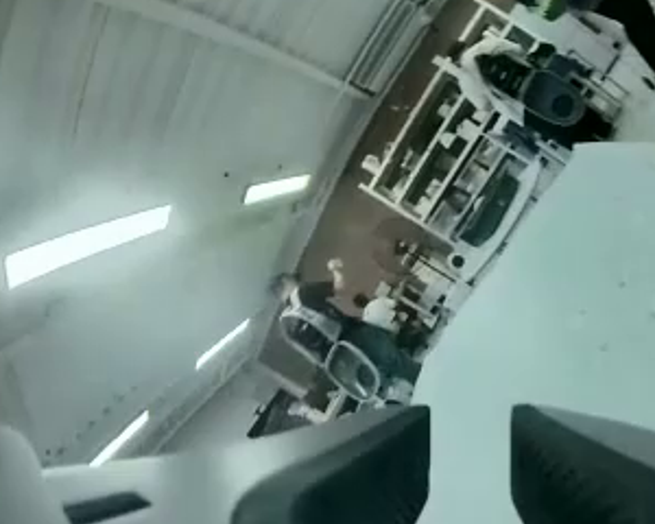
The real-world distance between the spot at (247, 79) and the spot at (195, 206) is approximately 4.3 ft.
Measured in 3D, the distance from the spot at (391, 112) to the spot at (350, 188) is 4.4 ft.
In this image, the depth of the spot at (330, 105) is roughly 14.3 ft.
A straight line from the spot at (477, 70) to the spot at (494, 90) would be 0.6 ft long.
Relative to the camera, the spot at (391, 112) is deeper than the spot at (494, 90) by 8.9 ft.
